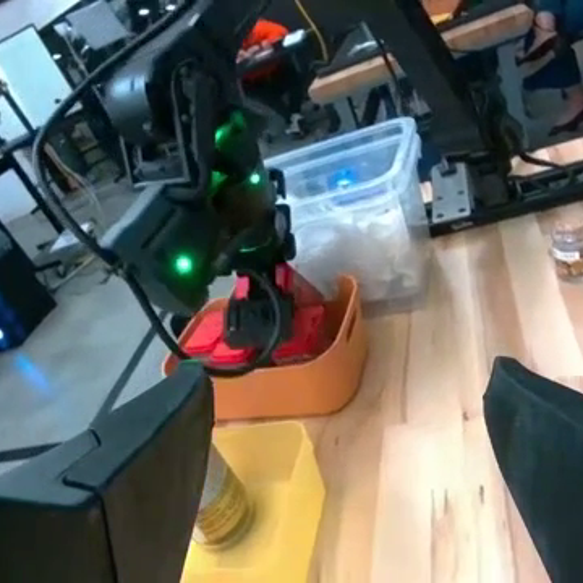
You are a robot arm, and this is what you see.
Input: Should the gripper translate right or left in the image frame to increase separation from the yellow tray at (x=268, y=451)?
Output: Right.
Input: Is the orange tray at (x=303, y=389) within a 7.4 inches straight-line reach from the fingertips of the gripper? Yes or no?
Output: No.
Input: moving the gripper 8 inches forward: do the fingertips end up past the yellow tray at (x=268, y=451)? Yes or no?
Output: No.
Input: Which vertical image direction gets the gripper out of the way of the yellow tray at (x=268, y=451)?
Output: Up.
